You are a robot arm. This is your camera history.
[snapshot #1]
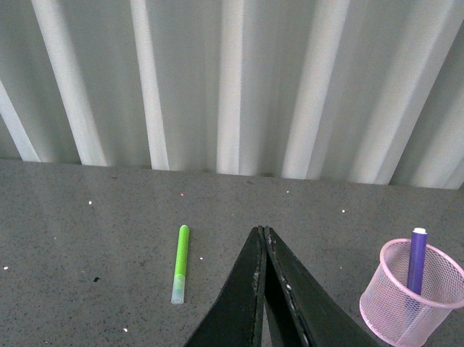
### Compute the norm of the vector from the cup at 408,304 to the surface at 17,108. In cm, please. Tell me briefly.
Looks like 70.0 cm.

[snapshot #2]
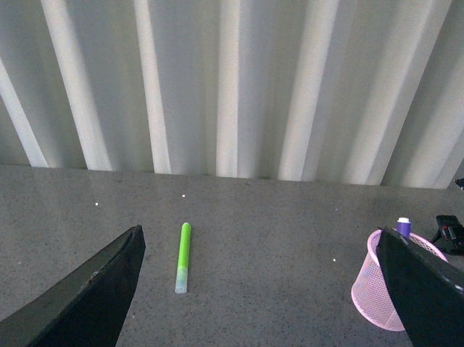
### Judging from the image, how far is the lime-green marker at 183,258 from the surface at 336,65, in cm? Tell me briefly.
~44.0 cm

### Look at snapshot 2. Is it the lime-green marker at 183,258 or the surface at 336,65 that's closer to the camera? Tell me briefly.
The lime-green marker at 183,258 is closer.

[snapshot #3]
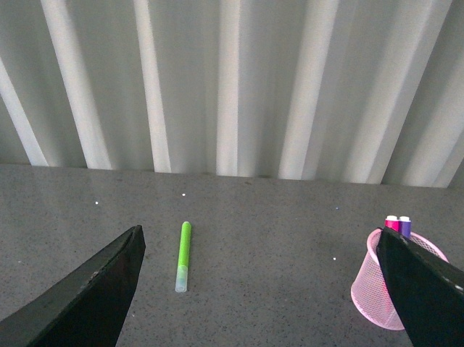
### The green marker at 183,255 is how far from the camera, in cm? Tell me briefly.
Looks like 44.2 cm.

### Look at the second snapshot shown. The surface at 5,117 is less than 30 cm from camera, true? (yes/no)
No

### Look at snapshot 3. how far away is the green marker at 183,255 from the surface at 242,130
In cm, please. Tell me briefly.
Roughly 28.3 cm.

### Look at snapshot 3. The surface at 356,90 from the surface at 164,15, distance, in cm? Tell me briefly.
I get 40.1 cm.

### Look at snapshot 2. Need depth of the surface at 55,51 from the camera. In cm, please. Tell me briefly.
About 52.8 cm.

